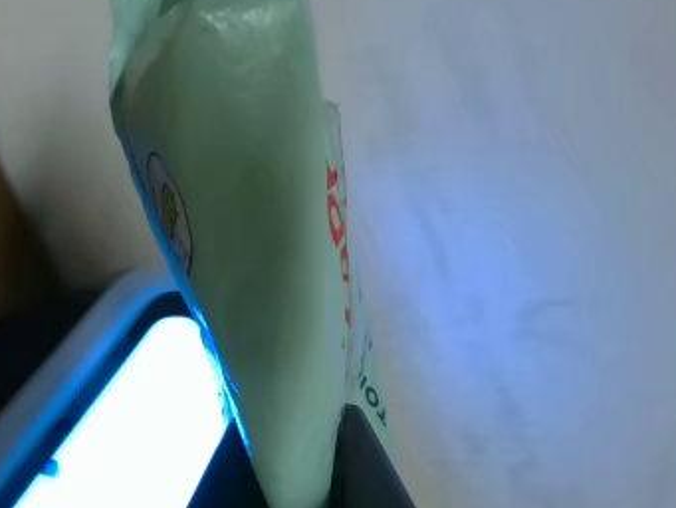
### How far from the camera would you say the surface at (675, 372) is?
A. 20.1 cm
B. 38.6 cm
A.

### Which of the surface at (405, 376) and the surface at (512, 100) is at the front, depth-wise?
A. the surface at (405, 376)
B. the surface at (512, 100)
B.

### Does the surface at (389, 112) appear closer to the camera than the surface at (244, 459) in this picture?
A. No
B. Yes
A.

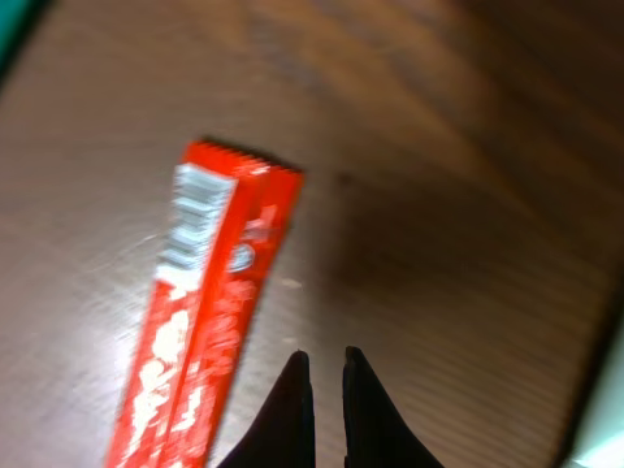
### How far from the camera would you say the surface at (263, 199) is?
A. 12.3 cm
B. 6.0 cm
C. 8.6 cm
A.

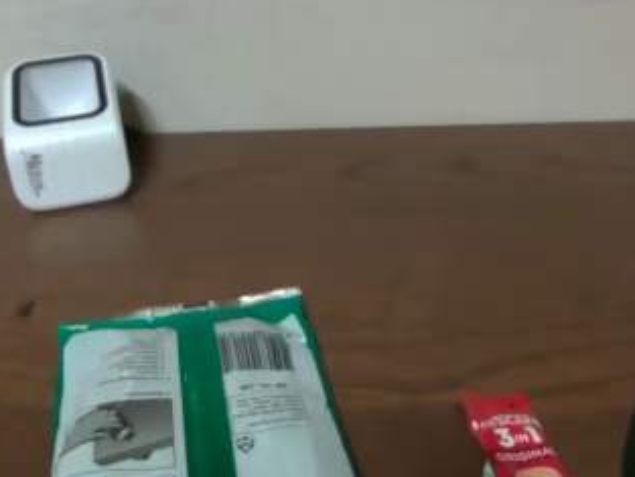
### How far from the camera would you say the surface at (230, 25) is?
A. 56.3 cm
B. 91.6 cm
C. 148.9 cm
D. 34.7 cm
A.

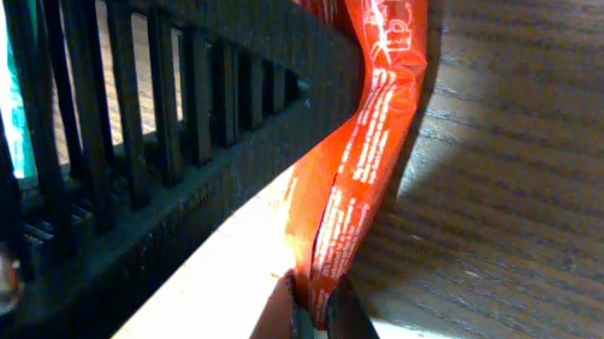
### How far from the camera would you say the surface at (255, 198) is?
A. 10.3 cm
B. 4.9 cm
A.

